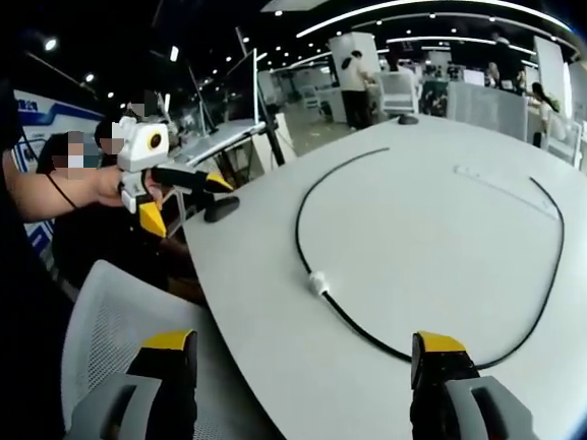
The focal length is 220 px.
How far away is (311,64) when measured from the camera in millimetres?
4132

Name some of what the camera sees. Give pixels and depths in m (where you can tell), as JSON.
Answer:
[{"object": "cable", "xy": [303, 197]}, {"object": "gland", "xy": [316, 280], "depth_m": 0.264}]

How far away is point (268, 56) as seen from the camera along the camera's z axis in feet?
12.812

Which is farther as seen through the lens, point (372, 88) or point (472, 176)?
point (372, 88)

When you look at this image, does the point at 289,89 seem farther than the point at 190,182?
Yes

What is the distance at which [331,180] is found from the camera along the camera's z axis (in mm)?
508

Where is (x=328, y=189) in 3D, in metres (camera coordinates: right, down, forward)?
(0.077, -0.069, 0.475)

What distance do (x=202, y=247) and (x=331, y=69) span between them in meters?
5.170

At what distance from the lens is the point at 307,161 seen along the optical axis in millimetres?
650

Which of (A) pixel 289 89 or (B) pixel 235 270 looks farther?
(A) pixel 289 89

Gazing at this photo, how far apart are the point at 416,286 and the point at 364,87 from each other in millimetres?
3548

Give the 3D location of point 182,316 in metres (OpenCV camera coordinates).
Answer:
(-0.179, 0.153, 0.288)

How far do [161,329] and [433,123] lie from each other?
1140 mm

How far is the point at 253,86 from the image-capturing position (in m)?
0.521

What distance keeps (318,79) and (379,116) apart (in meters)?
2.129

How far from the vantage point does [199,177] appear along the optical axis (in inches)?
12.36

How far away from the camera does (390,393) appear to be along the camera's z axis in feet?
0.456

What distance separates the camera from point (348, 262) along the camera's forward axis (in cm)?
29.3
